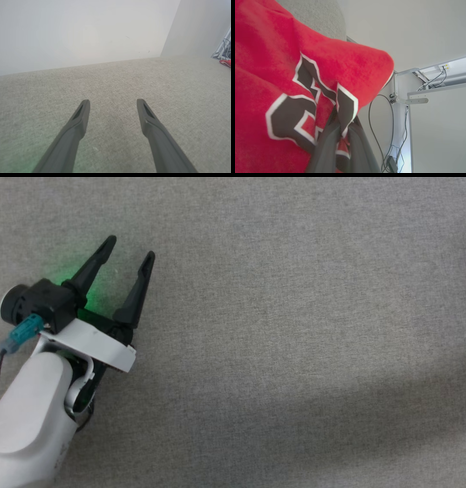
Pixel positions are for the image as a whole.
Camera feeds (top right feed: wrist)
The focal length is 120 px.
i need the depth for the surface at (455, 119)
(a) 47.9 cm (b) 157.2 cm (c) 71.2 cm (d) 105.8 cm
(c) 71.2 cm
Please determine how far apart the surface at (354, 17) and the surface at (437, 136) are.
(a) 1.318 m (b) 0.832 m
(b) 0.832 m
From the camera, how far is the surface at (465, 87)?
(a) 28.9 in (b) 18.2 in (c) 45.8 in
(a) 28.9 in
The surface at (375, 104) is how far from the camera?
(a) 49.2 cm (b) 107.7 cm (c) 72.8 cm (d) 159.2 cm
(c) 72.8 cm
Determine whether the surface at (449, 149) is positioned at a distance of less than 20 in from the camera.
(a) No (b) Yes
(a) No
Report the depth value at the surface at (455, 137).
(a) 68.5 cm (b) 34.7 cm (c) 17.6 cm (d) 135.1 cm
(a) 68.5 cm
